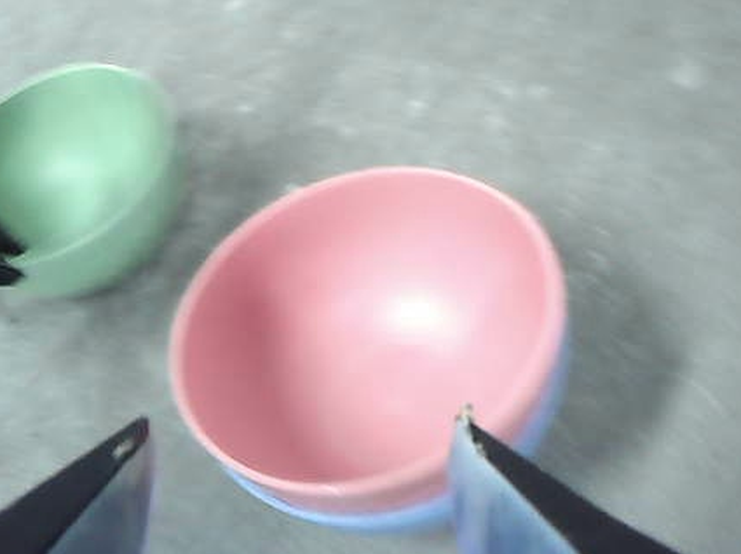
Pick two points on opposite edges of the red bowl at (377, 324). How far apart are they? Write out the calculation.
True size: about 14.9 cm
Edges: (367, 171), (367, 530)
Size in pixels = 530 - 171 = 359 px
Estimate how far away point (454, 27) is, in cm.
49.6
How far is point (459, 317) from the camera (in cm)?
35.7
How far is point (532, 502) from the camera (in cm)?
9.9
